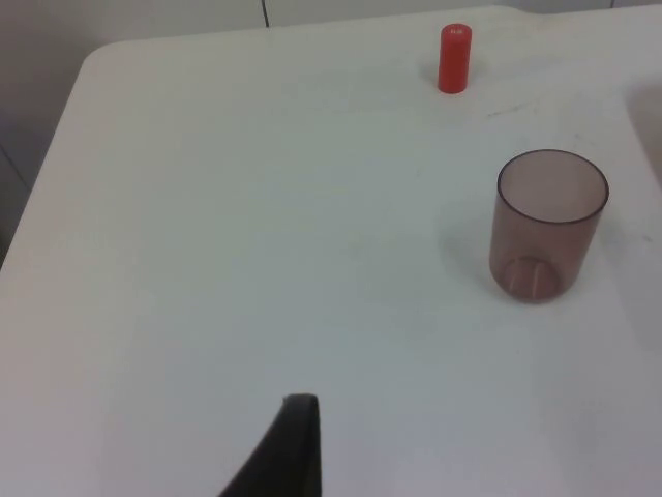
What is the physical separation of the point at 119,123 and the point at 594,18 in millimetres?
524

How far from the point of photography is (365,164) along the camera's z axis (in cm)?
58.5

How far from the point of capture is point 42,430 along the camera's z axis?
0.438 metres

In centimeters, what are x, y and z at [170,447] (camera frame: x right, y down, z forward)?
(-10.9, 12.4, 42.1)

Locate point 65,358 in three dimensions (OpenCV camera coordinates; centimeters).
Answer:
(-20.0, 7.3, 47.4)

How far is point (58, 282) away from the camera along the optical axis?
524 millimetres

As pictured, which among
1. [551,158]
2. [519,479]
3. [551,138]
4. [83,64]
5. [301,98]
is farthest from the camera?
[83,64]

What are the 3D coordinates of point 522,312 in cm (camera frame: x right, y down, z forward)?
(13.7, 3.8, 46.6)

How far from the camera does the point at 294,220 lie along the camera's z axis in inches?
21.49

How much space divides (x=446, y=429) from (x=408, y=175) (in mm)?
243

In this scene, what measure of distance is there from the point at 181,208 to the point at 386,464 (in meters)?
0.295

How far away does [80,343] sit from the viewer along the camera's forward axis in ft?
1.582

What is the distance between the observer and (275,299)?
0.492 meters

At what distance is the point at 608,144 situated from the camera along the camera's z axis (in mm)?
571

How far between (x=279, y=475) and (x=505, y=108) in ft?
1.903

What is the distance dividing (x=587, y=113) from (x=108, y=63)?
52.0 centimetres

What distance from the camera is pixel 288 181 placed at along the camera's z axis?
57.9 centimetres

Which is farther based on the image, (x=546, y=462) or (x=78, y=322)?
(x=78, y=322)

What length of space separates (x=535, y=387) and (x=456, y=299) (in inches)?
3.41

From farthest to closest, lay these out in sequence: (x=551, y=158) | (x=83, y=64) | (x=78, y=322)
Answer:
(x=83, y=64), (x=78, y=322), (x=551, y=158)

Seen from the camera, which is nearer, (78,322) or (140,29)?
(78,322)

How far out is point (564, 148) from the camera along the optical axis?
57.3 cm

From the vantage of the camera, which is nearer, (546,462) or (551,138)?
(546,462)
